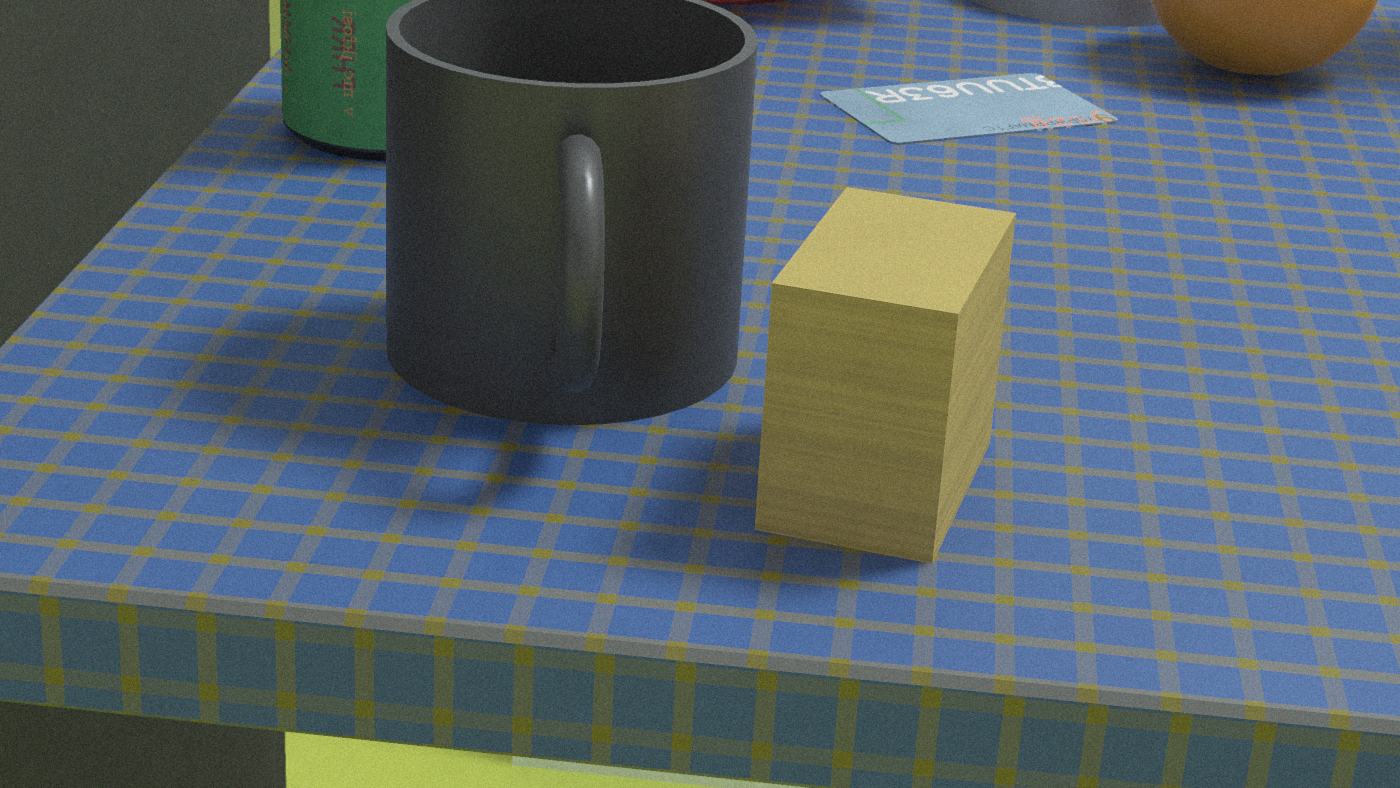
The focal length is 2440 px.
- Is the block at column 882, row 372 out past 120 centimeters from the camera? (yes/no)
- no
- depth of the card at column 966, row 108
Use cm. Roughly is fine.
- 81 centimeters
- For pixel column 379, row 133 and the mug at column 573, row 150, which is farther from the camera?
- pixel column 379, row 133
